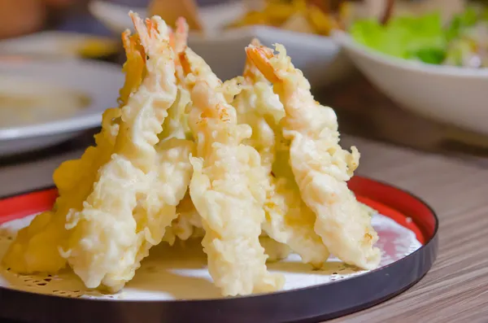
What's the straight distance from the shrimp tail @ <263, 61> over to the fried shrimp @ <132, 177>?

They're about 8.7 centimetres apart.

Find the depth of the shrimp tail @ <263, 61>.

I'd estimate 47.7 centimetres.

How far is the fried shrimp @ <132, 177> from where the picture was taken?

The depth is 46.2 centimetres.

